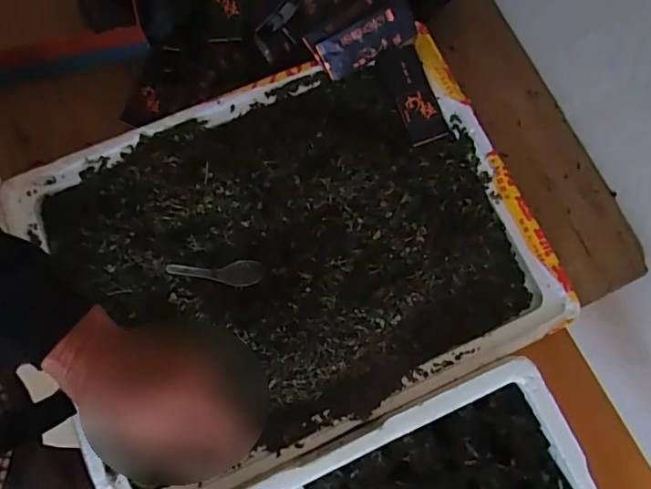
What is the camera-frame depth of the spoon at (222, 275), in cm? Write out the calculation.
Edges: (167, 272), (263, 266)
True size across the line of sight ≈ 11.7 cm
Apparent size = √((263 − 167)² + (272 − 266)²) = 96 px
Focal length ≈ 520 px
Distance from the camera = focal length × true size / apparent size = 520 × 11.7 / 96 = 63.4 cm
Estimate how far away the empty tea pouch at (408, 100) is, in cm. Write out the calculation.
Edges: (390, 48), (431, 140)
True size across the line of sight ≈ 13.5 cm
Apparent size = √((431 − 390)² + (140 − 48)²) = 101 px
Distance from the camera = focal length × true size / apparent size = 520 × 13.5 / 101 = 69.5 cm
